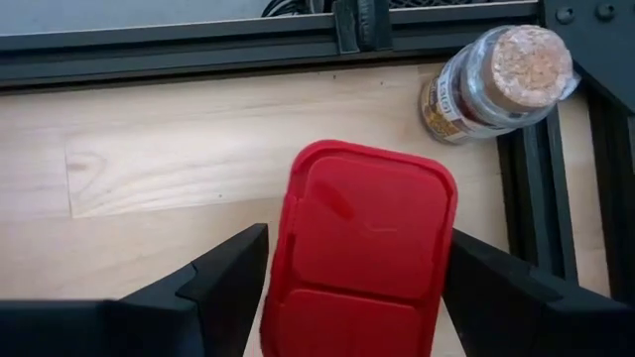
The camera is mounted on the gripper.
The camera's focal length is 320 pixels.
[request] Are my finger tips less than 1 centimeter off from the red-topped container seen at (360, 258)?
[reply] No
